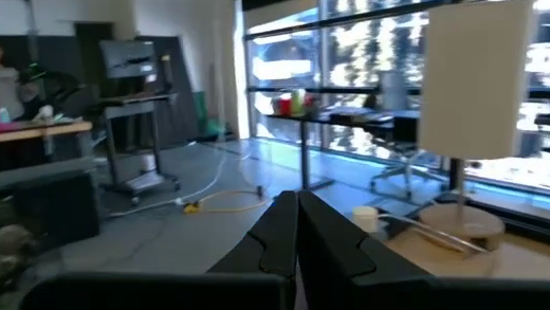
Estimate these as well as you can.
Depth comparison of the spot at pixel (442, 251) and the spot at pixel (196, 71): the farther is the spot at pixel (196, 71).
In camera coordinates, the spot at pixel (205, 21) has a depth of 4.5 m.
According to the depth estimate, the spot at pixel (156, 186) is 3.4 m from the camera.
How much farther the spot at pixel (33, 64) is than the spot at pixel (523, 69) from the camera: 2.4 m.
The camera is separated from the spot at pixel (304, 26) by 4.2 m.
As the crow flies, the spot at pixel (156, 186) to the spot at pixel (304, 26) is 2.6 m.
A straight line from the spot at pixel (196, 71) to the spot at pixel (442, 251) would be 4.4 m long.
